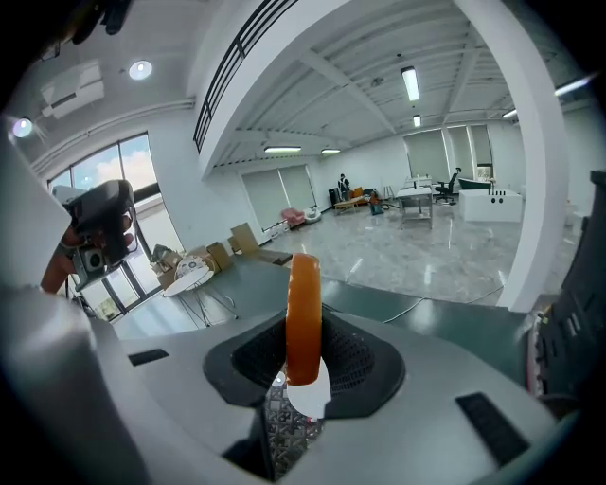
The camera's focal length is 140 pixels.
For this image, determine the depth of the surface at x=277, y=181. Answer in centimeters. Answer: 540.4
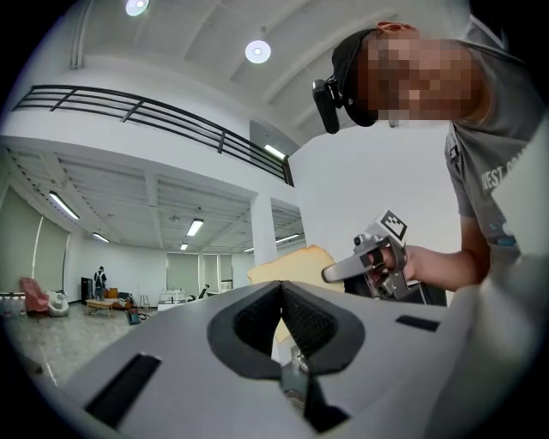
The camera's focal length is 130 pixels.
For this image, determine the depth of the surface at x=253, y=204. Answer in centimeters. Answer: 193.9
